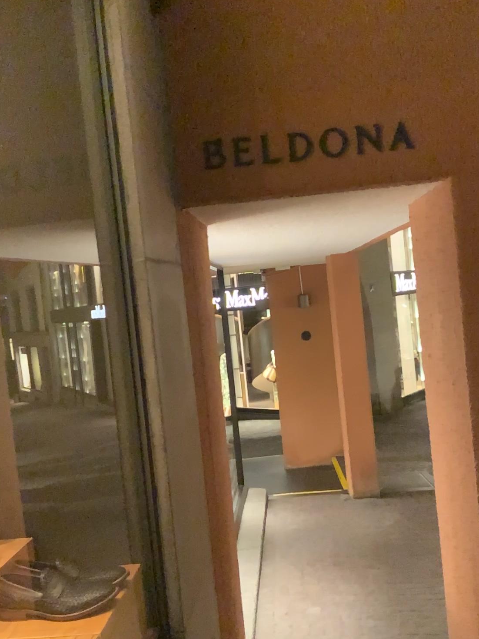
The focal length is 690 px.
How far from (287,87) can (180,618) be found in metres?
1.67

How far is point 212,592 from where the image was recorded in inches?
99.4

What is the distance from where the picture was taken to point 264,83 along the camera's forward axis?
7.57ft

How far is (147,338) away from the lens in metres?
1.87

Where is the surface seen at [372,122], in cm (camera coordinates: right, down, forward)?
(44, -66, 230)

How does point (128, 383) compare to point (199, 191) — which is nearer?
point (128, 383)

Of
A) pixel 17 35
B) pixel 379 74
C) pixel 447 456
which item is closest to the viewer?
pixel 17 35

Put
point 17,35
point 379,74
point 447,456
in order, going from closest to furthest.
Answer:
point 17,35 → point 379,74 → point 447,456

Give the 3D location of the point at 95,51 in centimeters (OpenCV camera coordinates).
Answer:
(-37, -69, 180)

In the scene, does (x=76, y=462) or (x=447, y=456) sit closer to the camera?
(x=76, y=462)

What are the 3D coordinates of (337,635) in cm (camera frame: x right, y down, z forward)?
(53, 170, 375)

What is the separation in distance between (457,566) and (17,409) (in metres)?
1.61

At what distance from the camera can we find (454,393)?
238 cm

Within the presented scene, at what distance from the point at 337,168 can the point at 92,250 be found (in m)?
0.92

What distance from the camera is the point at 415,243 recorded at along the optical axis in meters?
2.85

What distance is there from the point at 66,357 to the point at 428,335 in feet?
5.05

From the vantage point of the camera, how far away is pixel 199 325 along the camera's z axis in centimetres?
245

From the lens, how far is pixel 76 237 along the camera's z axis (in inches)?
72.3

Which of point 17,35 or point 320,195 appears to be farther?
point 320,195

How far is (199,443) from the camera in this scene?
7.68ft

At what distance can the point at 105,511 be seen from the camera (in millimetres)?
1872

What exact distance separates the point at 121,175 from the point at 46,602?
105 cm

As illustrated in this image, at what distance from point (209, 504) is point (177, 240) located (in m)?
1.01
